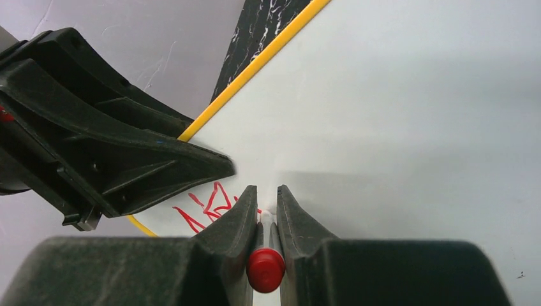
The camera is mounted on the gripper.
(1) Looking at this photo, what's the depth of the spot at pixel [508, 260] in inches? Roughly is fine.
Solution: 8 inches
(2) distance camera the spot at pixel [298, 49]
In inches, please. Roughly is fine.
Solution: 6 inches
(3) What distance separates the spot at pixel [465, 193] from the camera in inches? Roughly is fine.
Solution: 7 inches
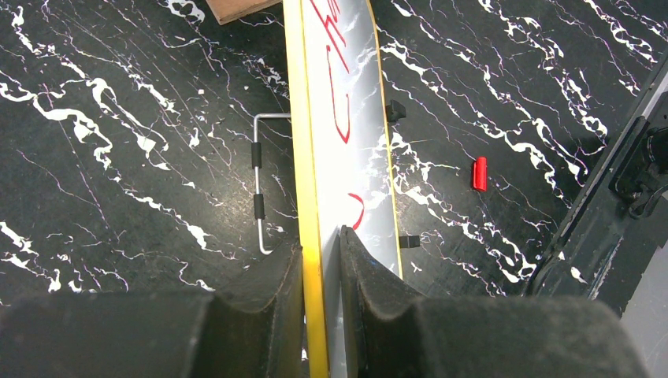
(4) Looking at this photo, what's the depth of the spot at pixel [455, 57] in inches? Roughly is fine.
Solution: 17 inches
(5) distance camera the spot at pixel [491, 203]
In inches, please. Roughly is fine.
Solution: 17 inches
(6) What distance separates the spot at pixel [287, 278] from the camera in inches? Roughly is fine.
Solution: 4 inches
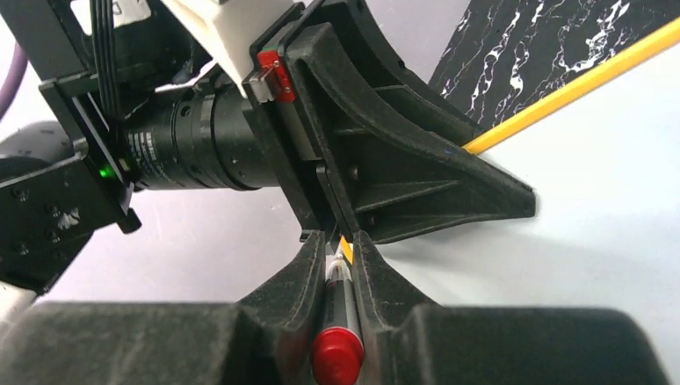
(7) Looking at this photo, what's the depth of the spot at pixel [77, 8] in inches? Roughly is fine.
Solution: 6 inches
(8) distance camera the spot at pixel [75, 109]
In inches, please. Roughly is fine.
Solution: 7 inches
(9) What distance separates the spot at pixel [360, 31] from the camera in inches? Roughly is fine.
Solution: 6 inches
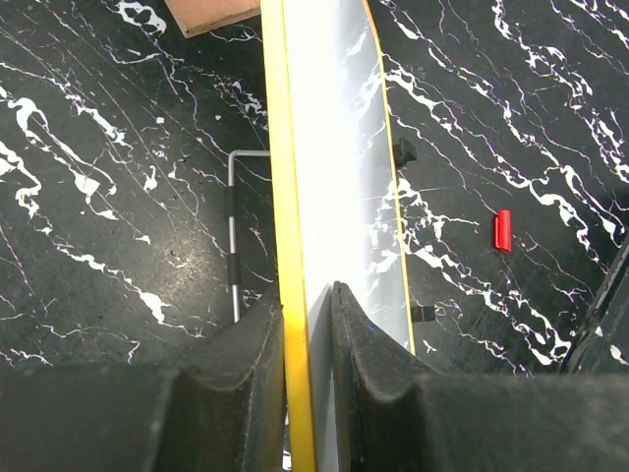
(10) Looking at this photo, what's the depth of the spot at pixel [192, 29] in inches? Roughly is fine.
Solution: 15 inches
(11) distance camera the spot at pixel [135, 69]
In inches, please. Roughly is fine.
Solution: 14 inches
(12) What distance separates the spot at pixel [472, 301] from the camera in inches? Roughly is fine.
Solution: 16 inches
